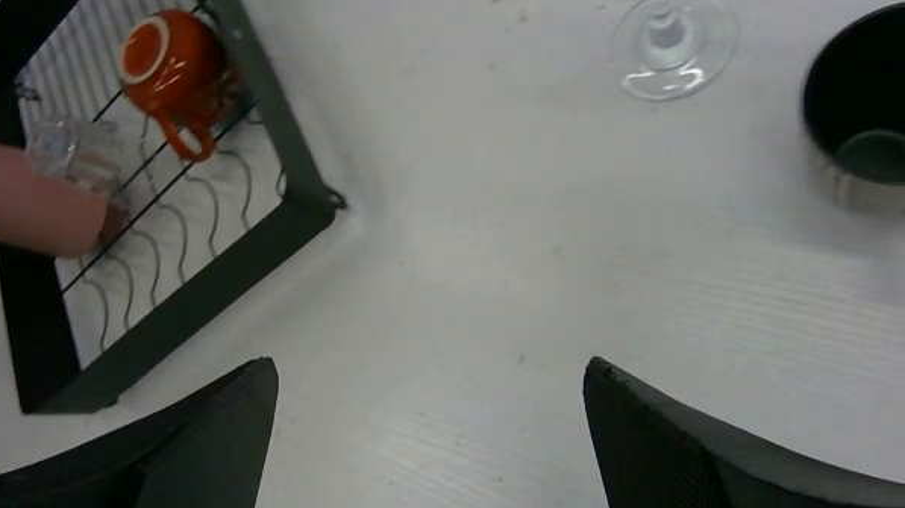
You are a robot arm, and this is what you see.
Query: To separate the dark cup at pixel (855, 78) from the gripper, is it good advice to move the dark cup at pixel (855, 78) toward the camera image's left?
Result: No.
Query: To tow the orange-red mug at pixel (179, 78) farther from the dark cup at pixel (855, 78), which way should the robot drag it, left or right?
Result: Left.
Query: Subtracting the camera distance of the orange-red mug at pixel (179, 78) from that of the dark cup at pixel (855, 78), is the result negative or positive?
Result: Negative.
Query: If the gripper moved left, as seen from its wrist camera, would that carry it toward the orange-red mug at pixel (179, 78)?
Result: Yes.
